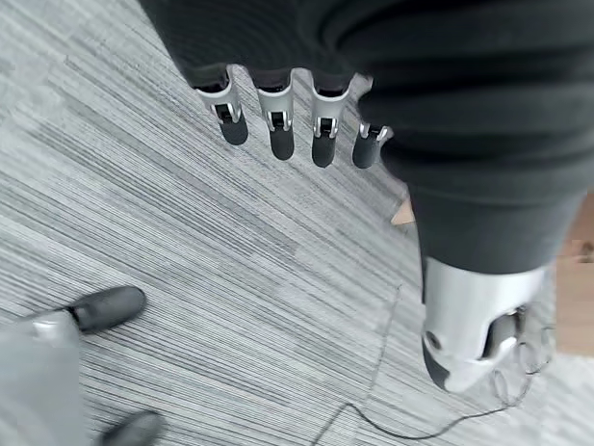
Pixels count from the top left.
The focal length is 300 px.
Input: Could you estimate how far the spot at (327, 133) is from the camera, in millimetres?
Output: Approx. 166 millimetres
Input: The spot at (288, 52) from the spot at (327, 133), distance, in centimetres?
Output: Approx. 9.6 centimetres
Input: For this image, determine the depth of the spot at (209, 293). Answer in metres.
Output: Approx. 0.611 metres
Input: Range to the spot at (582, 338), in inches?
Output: Approx. 44.1 inches
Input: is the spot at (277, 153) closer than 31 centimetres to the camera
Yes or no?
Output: Yes
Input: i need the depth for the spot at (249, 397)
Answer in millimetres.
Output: Approx. 614 millimetres
